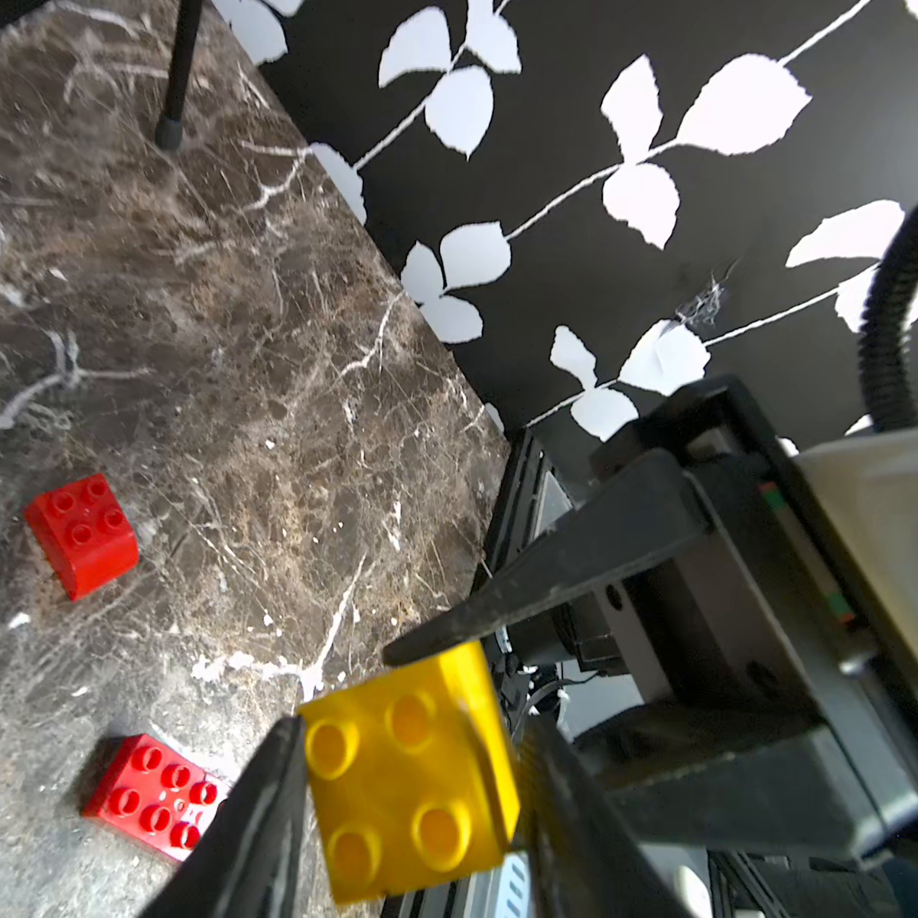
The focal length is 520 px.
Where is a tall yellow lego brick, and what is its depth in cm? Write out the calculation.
Pixel: (411, 779)
Edges: (313, 802), (510, 748)
Size in pixels = sqrt((510 - 313)^2 + (802 - 748)^2) = 204 px
Physical size ≈ 3.6 cm
Depth = focal length * physical size / size in pixels = 520 * 3.6 / 204 = 9.2 cm
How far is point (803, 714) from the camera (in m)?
0.103
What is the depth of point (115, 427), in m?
0.293
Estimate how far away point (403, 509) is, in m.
0.464
